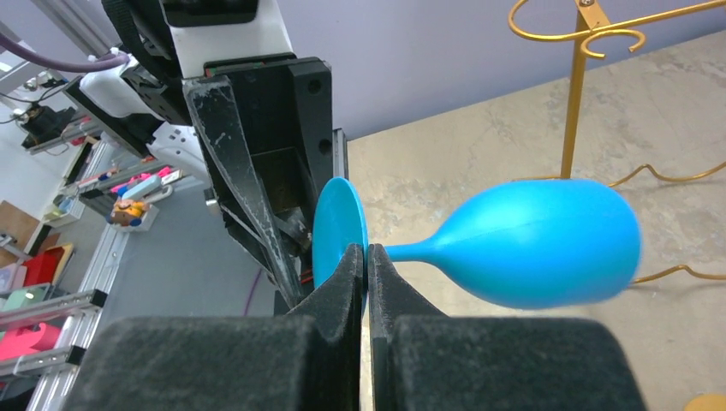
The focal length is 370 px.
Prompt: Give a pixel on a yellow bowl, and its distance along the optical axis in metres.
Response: This photo doesn't show any yellow bowl.

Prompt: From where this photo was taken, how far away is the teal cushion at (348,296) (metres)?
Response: I don't see the teal cushion anywhere in the frame.

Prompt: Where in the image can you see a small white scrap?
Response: No small white scrap in view, so I can't say.

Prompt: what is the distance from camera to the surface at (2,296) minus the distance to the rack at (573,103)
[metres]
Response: 1.508 m

